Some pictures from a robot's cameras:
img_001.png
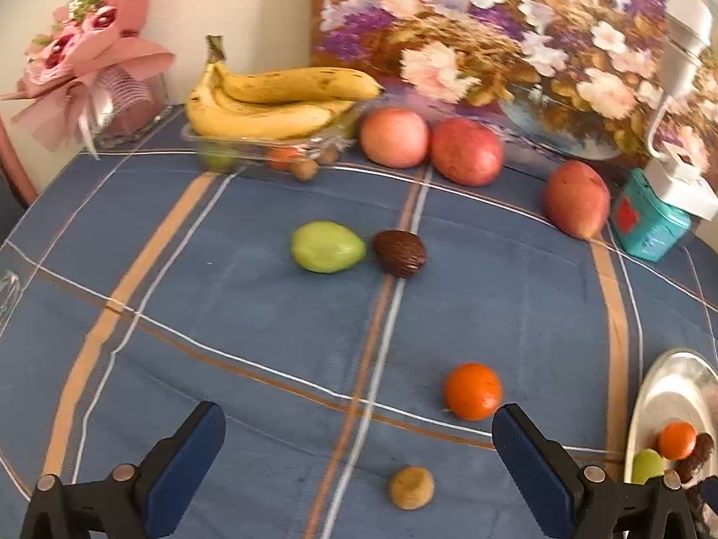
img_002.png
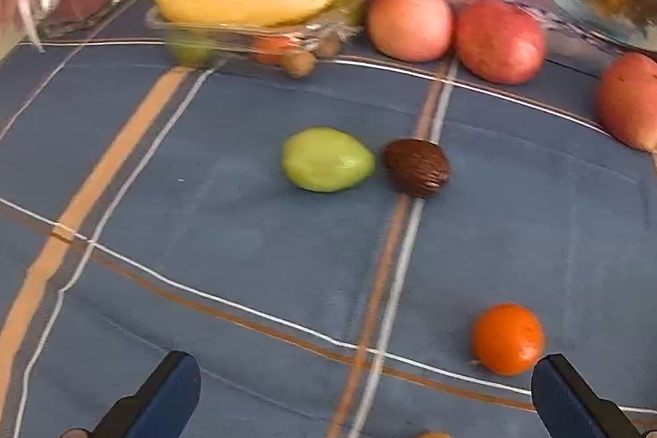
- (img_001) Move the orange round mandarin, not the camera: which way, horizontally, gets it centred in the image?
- Left
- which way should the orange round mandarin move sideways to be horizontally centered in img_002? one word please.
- Left
